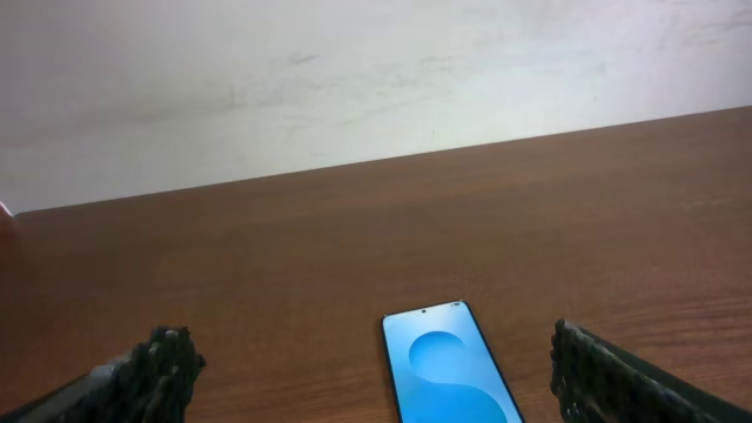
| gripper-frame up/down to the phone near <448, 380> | down by 0.15 m |
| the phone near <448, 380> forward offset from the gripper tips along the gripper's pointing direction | 0.12 m |
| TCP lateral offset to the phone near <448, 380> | right by 0.05 m |
